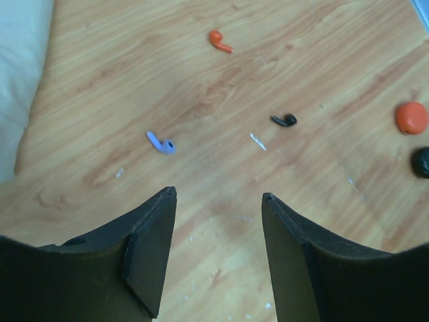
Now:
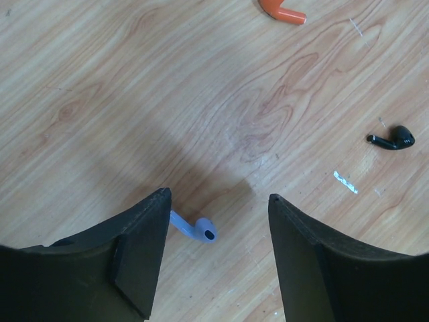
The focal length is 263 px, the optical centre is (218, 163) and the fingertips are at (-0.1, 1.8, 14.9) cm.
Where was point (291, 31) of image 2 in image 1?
[226, 55]
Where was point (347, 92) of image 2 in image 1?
[257, 91]
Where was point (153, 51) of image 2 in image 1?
[153, 53]
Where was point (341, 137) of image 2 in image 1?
[254, 115]
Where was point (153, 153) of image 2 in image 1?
[146, 102]
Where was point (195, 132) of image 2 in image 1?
[170, 95]
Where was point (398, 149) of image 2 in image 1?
[289, 127]
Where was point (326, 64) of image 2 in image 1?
[245, 75]
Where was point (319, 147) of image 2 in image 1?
[241, 118]
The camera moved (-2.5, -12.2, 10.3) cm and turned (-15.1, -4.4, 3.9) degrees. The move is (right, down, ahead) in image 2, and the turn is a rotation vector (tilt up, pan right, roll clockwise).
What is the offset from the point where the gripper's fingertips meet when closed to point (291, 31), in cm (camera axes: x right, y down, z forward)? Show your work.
Match in image 1: (226, 55)
Lens distortion: small
Without the rotation = (226, 55) rotated by (15.1, 4.4, -3.9) degrees = (238, -40)
Parallax in y = -40 - 31 = -71 px
Pixels from centre = -40 - 163 = -203 px
Depth = (focal length × move down - pixels from centre × move ahead) / parallax = (263 × (-12.2) - (-203) × 10.3) / (-71) = (-3208.6 - (-2090.9)) / (-71) = -1117.7 / (-71) = 15.7 cm
Right of the camera = (x - centre x) × depth / focal length = (291 - 218) × 15.7 / 263 = 4.4 cm
Down from the camera = (y - centre y) × depth / focal length = (31 - 163) × 15.7 / 263 = -7.9 cm
Offset = (right, down, depth) - fingertips = (4.4, -7.9, 15.7) - (-0.1, 1.8, 14.9) = (4.5, -9.7, 0.8) cm
Is that point where the fingertips would close? no
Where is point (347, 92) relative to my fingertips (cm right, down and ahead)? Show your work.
Match in image 1: (257, 91)
Lens distortion: small
Without the rotation = (257, 91) rotated by (15.1, 4.4, -3.9) degrees = (276, 3)
Parallax in y = 3 - 92 = -89 px
Pixels from centre = 3 - 163 = -160 px
Depth = (focal length × move down - pixels from centre × move ahead) / parallax = (263 × (-12.2) - (-160) × 10.3) / (-89) = (-3208.6 - (-1648)) / (-89) = -1560.6 / (-89) = 17.5 cm
Right of the camera = (x - centre x) × depth / focal length = (347 - 218) × 17.5 / 263 = 8.6 cm
Down from the camera = (y - centre y) × depth / focal length = (92 - 163) × 17.5 / 263 = -4.7 cm
Offset = (right, down, depth) - fingertips = (8.6, -4.7, 17.5) - (-0.1, 1.8, 14.9) = (8.7, -6.5, 2.6) cm
Is that point where the fingertips would close? no
